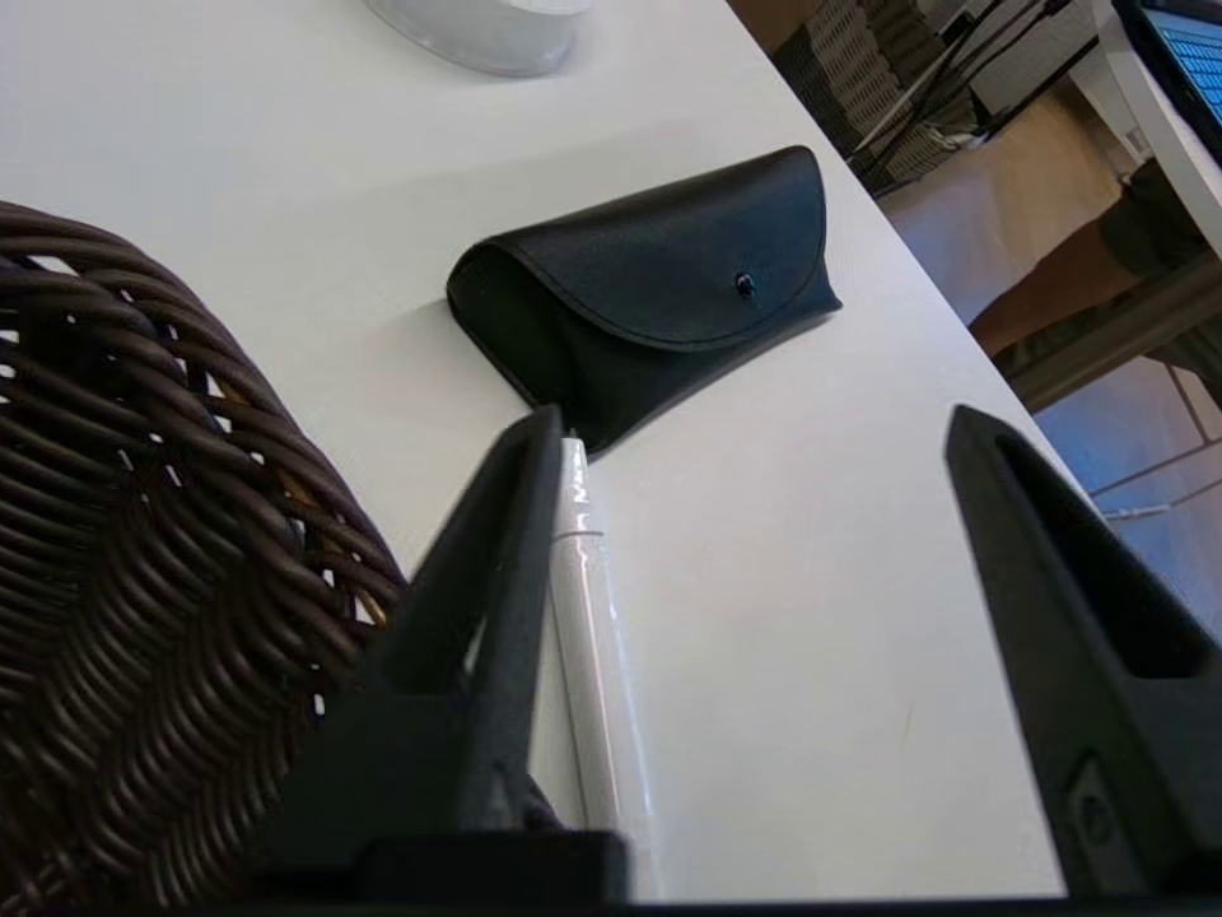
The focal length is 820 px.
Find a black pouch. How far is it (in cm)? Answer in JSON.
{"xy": [653, 288], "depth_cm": 27.7}
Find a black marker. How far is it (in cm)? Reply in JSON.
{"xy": [591, 650], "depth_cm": 24.1}
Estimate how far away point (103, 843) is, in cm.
15.3
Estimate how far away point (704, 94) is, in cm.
40.6
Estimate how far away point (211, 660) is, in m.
0.129
